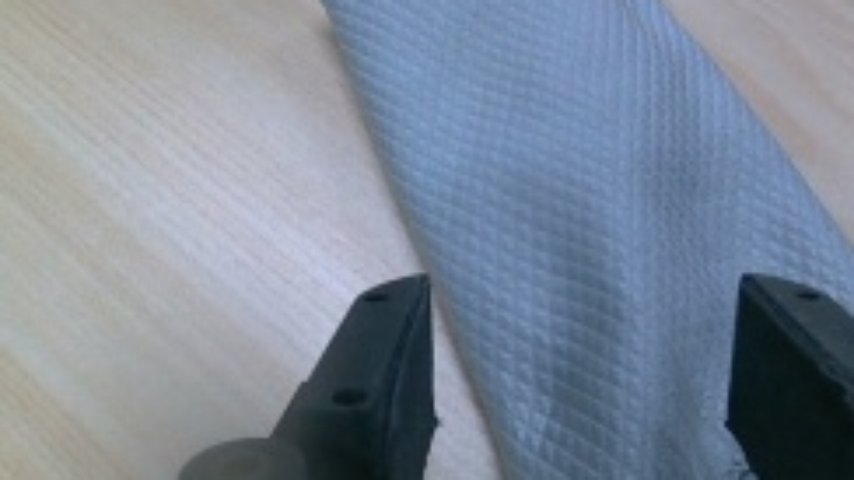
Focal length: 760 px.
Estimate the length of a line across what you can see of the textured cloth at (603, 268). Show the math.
Actual size ≈ 7.3 cm
Opposite edges: (454, 326), (810, 189)
Size in the image = sqrt((810 - 454)^2 + (326 - 189)^2) = 381 px
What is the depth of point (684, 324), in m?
0.123
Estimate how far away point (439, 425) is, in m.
0.128
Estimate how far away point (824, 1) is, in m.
0.183
